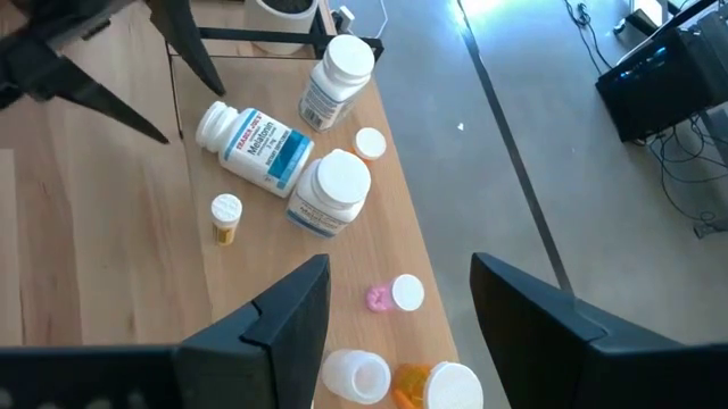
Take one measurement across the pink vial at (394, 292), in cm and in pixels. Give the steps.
True size ≈ 2.2 cm
Edge pixels: (394, 280), (395, 309)
Apparent size = √((395 − 394)² + (309 − 280)²) = 29 px
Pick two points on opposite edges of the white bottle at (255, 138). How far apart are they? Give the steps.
True size ≈ 5.2 cm
Edge pixels: (237, 173), (267, 116)
Apparent size = √((267 − 237)² + (173 − 116)²) = 64 px
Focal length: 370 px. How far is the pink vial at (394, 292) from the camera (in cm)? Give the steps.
Distance from the camera = focal length × true size / apparent size = 370 × 2.2 / 29 = 28.1 cm
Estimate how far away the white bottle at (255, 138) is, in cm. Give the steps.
Distance from the camera = focal length × true size / apparent size = 370 × 5.2 / 64 = 30.1 cm
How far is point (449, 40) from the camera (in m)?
2.04
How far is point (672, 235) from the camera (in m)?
2.18
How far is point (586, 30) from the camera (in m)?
2.65
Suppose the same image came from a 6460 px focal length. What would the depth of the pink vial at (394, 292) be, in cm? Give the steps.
Distance from the camera = focal length × true size / apparent size = 6460 × 2.2 / 29 = 490.1 cm
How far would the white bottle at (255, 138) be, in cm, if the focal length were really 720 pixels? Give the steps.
Distance from the camera = focal length × true size / apparent size = 720 × 5.2 / 64 = 58.5 cm
